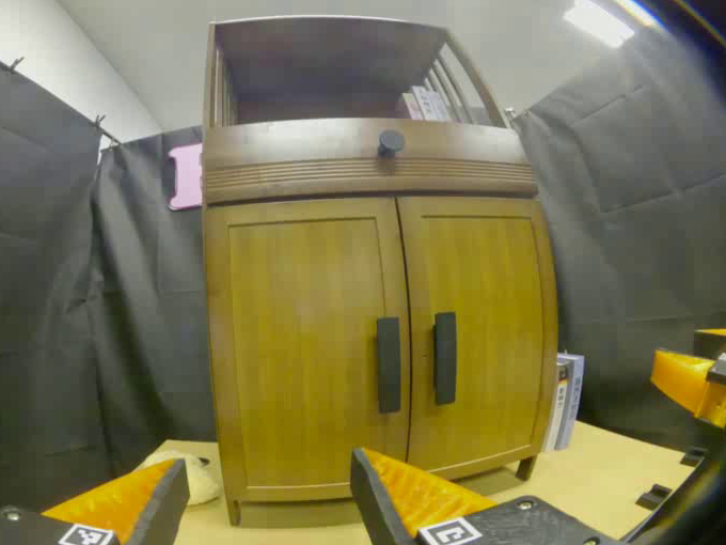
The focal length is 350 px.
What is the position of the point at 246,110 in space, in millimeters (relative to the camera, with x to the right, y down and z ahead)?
(-318, -573, 902)

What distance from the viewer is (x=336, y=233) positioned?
1.700 ft

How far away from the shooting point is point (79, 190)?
0.951 meters

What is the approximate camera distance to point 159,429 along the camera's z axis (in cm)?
97.9

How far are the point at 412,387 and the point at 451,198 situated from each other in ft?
1.167

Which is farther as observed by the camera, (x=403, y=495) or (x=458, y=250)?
(x=458, y=250)

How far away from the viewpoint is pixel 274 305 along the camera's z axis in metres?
0.478

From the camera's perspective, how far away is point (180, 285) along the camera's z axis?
3.553 feet

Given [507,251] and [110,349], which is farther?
[110,349]

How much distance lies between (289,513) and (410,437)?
271 millimetres

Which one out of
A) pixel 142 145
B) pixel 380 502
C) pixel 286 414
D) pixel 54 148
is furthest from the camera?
pixel 142 145

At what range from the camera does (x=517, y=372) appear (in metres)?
0.535

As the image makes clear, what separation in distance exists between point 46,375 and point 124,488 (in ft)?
3.519

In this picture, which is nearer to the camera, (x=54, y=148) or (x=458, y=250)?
(x=458, y=250)

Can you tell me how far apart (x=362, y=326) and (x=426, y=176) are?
1.014 feet

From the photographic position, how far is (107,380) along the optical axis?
3.075 ft

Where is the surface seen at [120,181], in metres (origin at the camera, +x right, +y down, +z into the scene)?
(-0.929, -0.440, 1.062)

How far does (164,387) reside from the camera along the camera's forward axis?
3.315 ft

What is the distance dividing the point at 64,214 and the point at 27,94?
585 mm

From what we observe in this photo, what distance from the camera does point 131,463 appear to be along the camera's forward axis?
0.912 m

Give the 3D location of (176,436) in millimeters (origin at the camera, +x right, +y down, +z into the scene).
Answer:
(-646, 705, 994)

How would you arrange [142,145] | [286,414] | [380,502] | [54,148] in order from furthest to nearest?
[142,145] > [54,148] > [286,414] > [380,502]

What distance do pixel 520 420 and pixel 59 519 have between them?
2.142 ft
